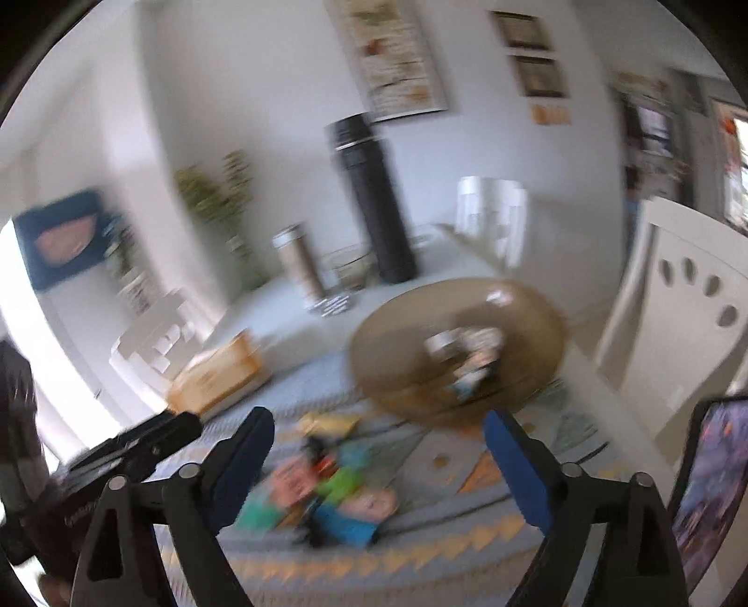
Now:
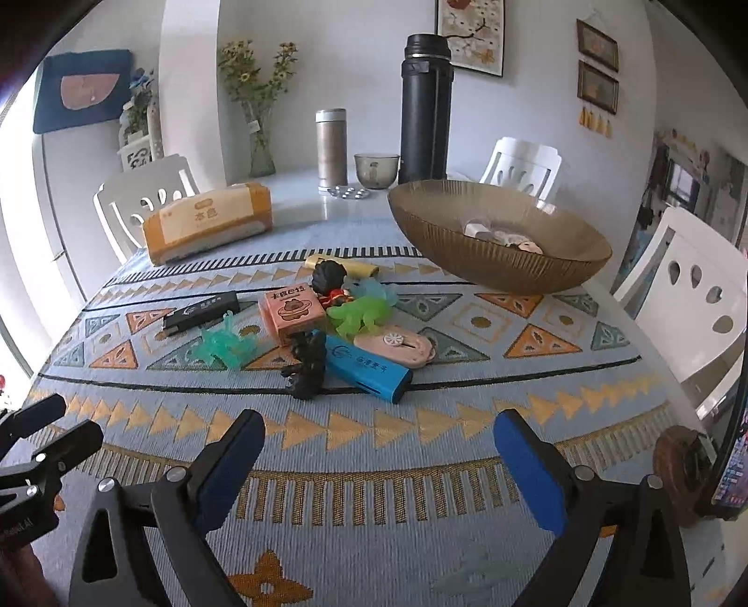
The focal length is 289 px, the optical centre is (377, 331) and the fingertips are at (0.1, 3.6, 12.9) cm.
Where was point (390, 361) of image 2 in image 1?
[363, 521]
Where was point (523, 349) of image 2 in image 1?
[477, 481]
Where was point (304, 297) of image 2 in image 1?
[301, 473]
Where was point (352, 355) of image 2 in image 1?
[338, 520]
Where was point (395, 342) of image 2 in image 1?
[367, 504]
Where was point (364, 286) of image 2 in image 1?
[343, 453]
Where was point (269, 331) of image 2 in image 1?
[282, 504]
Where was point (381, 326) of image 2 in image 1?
[358, 489]
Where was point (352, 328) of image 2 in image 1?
[337, 496]
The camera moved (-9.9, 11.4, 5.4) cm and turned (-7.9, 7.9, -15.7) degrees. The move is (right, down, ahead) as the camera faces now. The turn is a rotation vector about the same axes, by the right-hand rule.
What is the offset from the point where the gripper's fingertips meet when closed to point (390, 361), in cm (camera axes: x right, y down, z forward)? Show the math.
Match in image 1: (363, 521)
Lens distortion: too large to triangulate
Estimated depth ≈ 19.0 cm
Right of the camera = (x - centre x) * depth / focal length = (390 - 377) * 19.0 / 289 = 0.9 cm
Down from the camera = (y - centre y) * depth / focal length = (361 - 331) * 19.0 / 289 = 2.0 cm
Offset = (right, down, depth) - fingertips = (0.9, 2.0, 19.0) - (0.1, 3.6, 12.9) = (0.8, -1.6, 6.1) cm
Between the fingers? no
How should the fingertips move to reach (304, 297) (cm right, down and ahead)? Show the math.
Match in image 1: (301, 473)
Lens distortion: too large to triangulate
Estimated depth ≈ 23.3 cm
Right of the camera ≈ -6.0 cm
Down from the camera ≈ -2.9 cm
Offset = (right, down, depth) - fingertips = (-6.0, -2.9, 23.3) - (0.1, 3.6, 12.9) = (-6.1, -6.5, 10.4) cm
Between the fingers? no
